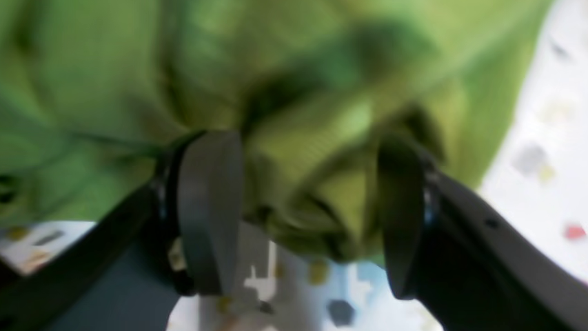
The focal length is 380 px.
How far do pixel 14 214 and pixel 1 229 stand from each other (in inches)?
1.36

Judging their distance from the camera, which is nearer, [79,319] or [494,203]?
[79,319]

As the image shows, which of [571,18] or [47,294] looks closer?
[47,294]

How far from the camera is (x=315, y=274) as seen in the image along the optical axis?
186 mm

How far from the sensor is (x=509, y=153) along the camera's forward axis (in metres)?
0.163

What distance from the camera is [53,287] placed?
0.061 metres

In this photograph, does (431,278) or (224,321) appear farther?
(224,321)

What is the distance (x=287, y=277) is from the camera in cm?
19.1

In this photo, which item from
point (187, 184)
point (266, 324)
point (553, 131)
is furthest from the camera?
point (266, 324)

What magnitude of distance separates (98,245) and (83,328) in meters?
0.017

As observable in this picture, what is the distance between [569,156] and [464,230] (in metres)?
0.116

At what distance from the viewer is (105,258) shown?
68 millimetres

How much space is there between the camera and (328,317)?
18.3 cm

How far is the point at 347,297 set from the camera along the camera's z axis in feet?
0.594

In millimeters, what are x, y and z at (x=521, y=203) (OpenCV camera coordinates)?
(99, 17, 161)

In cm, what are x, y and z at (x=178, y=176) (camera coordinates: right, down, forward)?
(-2.6, 0.3, 8.6)

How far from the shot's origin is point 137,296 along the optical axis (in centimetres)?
7.6

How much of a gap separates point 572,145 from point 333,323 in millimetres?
134

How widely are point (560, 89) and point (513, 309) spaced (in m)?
0.137

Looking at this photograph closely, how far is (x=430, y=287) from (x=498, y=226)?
2.4cm

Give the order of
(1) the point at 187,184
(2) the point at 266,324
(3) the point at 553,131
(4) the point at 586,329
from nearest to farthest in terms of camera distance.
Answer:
1. (4) the point at 586,329
2. (1) the point at 187,184
3. (3) the point at 553,131
4. (2) the point at 266,324

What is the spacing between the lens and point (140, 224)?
79 mm

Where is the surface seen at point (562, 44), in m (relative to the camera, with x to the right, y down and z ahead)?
(0.114, -0.051, 0.159)
